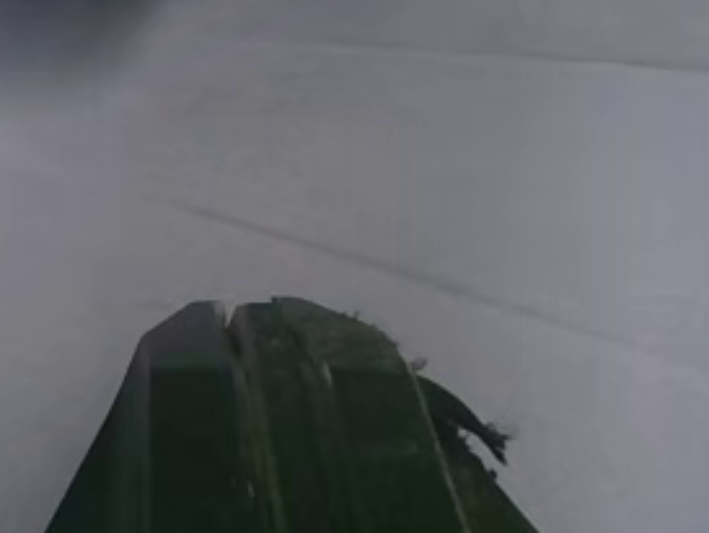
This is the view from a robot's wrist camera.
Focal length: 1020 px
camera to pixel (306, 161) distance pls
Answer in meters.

0.112 m.

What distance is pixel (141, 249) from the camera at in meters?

0.105 m.

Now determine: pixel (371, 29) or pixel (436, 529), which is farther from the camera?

Pixel (371, 29).

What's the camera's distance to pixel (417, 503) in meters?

0.065 m.

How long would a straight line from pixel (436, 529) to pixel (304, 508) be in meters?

0.008 m.

